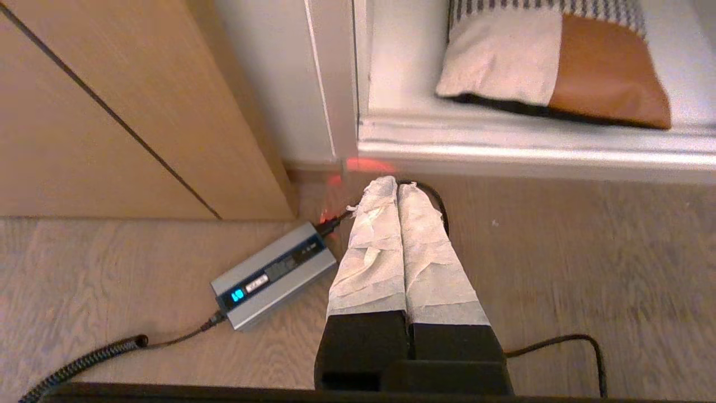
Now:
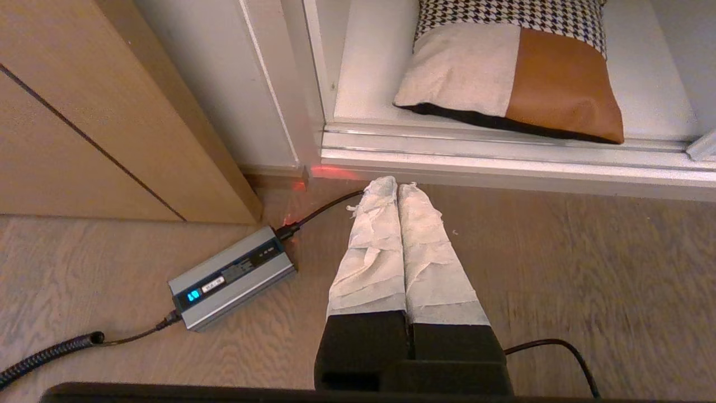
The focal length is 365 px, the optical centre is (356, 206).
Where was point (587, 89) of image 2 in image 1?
[633, 74]
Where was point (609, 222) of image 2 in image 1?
[649, 209]
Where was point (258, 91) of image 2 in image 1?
[307, 84]
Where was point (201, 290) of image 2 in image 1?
[245, 289]
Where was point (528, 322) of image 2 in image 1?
[574, 311]
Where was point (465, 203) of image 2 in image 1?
[503, 193]
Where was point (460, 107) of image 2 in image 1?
[503, 96]
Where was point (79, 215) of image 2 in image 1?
[110, 216]
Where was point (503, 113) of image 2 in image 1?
[547, 101]
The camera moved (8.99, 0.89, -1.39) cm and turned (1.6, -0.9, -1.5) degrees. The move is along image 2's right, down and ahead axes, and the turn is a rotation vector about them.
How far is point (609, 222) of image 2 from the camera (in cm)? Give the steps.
Match in image 1: (649, 209)
Lens distortion: small
Without the rotation = (649, 209) rotated by (-1.6, 0.9, 1.5) degrees = (659, 227)
Parallax in x = 659 - 609 = 50 px
Pixels from centre = 659 - 356 = 303 px
Depth = (focal length * move right - pixels from centre * move ahead) / parallax = (365 * 8.99 - 303 * (-1.39)) / 50 = (3281.35 - (-421.17)) / 50 = 3702.52 / 50 = 74.1 cm
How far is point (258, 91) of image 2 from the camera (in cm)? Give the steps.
Match in image 1: (307, 84)
Lens distortion: small
Without the rotation = (307, 84) rotated by (-1.6, 0.9, 1.5) degrees = (316, 94)
Parallax in x = 316 - 258 = 58 px
Pixels from centre = 316 - 356 = -40 px
Depth = (focal length * move right - pixels from centre * move ahead) / parallax = (365 * 8.99 - (-40) * (-1.39)) / 58 = (3281.35 - 55.6) / 58 = 3225.75 / 58 = 55.6 cm
